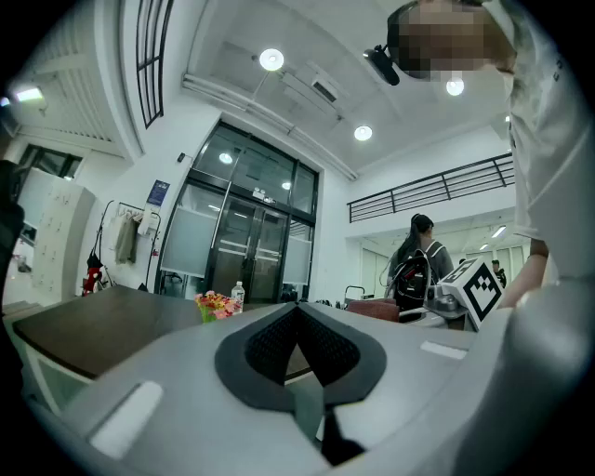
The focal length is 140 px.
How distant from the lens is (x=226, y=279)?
2.703 metres

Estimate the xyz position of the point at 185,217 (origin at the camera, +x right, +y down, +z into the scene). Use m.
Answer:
(-2.243, -0.380, 2.357)

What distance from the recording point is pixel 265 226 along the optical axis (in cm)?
340.9

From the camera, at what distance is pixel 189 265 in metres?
2.298

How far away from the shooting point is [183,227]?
231.9 centimetres

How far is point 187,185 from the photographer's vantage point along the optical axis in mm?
2417

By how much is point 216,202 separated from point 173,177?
3.321 ft

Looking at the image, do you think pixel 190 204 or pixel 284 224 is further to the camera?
pixel 284 224

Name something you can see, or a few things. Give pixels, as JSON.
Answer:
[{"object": "backpack", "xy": [416, 271]}, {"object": "flowers", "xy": [215, 303]}]

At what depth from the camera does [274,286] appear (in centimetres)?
335.2

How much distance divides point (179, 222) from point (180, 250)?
54.9 cm

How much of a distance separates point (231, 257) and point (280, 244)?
1275 mm

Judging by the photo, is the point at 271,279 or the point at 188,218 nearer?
the point at 188,218

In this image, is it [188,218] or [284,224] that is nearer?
[188,218]

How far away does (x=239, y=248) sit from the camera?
2.960 m

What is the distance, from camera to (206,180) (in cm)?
260.3

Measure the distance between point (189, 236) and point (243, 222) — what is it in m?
1.185

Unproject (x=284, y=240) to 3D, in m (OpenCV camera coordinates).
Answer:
(-0.362, 0.110, 3.639)
